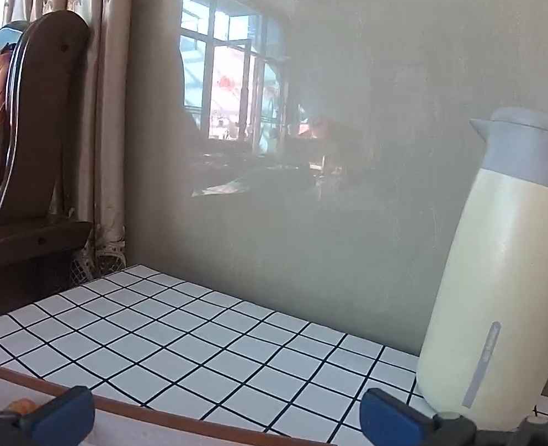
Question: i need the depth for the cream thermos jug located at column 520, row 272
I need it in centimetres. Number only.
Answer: 28.2

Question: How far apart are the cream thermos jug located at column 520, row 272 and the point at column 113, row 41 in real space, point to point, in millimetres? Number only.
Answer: 613

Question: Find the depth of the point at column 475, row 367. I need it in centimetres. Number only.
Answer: 29.9

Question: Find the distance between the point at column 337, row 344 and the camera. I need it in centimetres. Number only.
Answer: 44.0

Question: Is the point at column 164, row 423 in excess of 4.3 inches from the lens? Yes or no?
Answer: Yes

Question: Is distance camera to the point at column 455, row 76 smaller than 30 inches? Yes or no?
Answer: Yes

